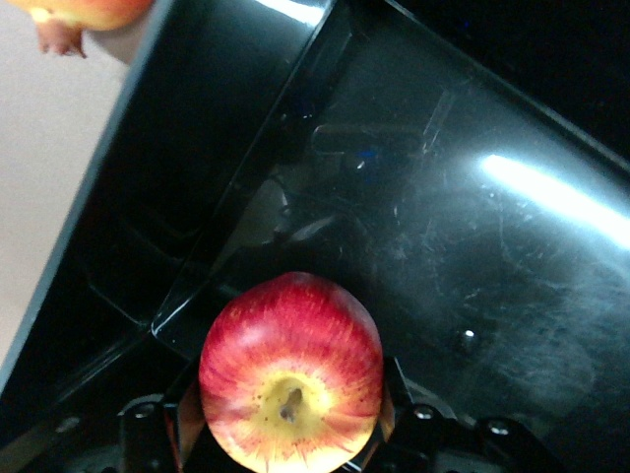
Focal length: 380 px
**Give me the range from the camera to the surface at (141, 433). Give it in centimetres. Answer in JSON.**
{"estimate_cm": 10.1}

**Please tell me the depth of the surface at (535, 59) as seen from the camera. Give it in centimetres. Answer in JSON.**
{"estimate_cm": 14.4}

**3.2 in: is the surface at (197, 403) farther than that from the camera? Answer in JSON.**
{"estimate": true}

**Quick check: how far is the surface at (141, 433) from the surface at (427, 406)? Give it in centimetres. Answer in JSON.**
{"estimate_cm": 8.1}

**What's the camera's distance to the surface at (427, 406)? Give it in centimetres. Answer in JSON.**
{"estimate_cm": 11.4}

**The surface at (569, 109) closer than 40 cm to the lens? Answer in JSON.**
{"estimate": true}

